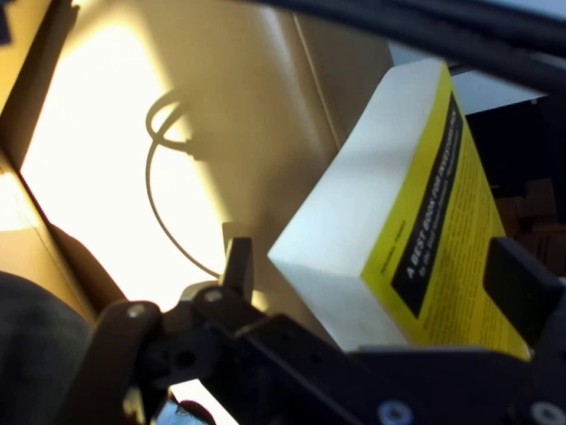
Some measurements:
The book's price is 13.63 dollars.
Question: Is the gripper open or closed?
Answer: It looks open.

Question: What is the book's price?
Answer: 13.63 dollars

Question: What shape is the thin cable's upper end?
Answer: It curls into a small loop.

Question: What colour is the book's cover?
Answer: The cover is yellow with a black band.

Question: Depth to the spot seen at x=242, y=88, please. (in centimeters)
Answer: 19.6

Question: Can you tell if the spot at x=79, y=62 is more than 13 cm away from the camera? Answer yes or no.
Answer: Yes

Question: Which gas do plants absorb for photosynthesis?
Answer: Carbon dioxide

